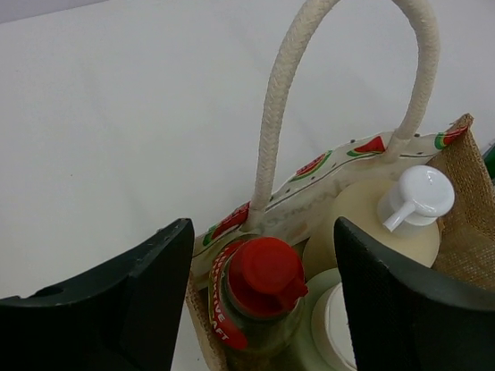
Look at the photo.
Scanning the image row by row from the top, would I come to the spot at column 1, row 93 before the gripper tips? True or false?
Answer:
true
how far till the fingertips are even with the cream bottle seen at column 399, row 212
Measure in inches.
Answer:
1 inch
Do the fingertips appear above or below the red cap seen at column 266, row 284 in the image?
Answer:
above
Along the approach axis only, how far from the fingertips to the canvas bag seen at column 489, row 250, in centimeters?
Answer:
3 centimeters
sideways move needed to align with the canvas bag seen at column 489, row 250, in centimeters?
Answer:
15 centimeters to the right
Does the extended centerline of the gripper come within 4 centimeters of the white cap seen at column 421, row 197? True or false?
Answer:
false
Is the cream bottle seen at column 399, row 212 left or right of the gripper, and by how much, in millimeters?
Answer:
73 millimeters to the right
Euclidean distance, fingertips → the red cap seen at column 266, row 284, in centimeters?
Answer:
3 centimeters
